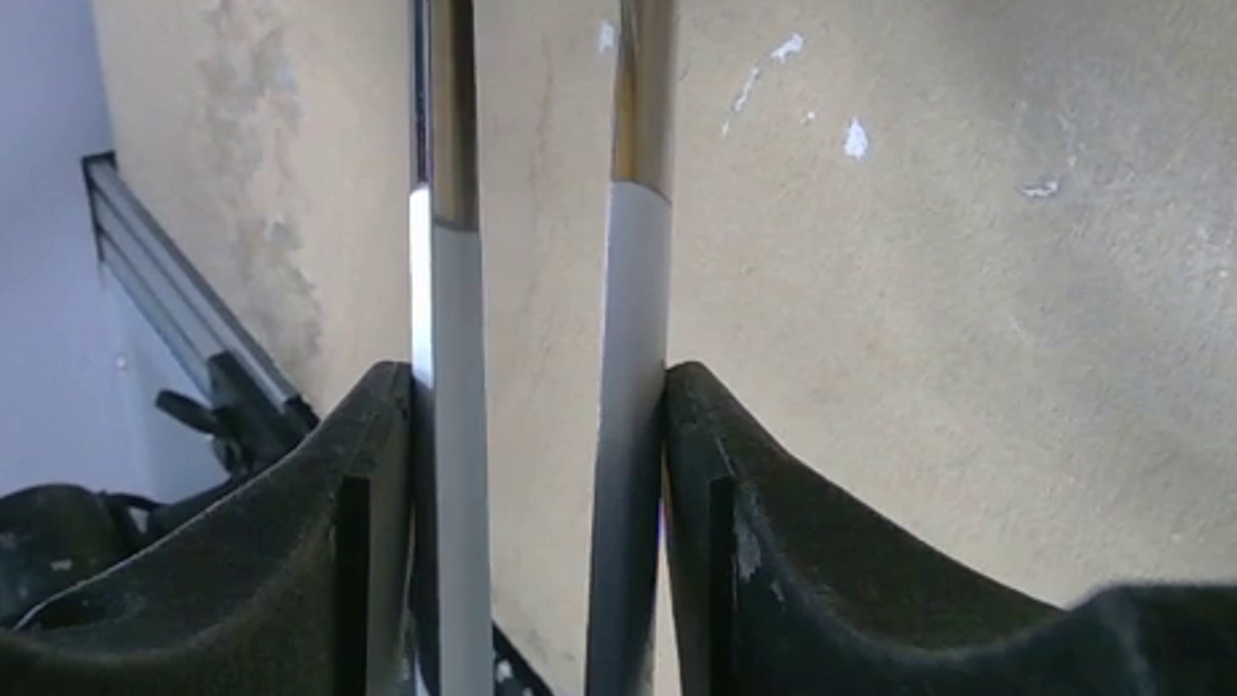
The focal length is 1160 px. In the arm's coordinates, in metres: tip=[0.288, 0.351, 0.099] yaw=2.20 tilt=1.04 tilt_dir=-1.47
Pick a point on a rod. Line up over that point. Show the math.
Rod: pixel (638, 220)
Spot straight below the gripper: (967, 228)
Error right in the picture ≈ 0.010 m (measured in the arm's xy plane; from this camera angle, the point appears left of the landing spot)
Error up in the picture ≈ 0.025 m
Picture right, in the arm's axes = (cos(yaw), sin(yaw)) = (cos(2.20), sin(2.20)) = (-0.589, 0.808)
Picture up, in the arm's axes = (-sin(yaw), cos(yaw)) = (-0.808, -0.589)
Move = error right · picture right + error up · picture up = 0.010 · (-0.589, 0.808) + 0.025 · (-0.808, -0.589) = (-0.026, -0.007) m
Goal = tip + move = (0.288, 0.351) + (-0.026, -0.007) = (0.262, 0.344) m
Distance to move = √((-0.026)² + (-0.007)²) = 0.027 m
Lined up already (within 0.02 m)? 0.027 ≥ 0.02, so no
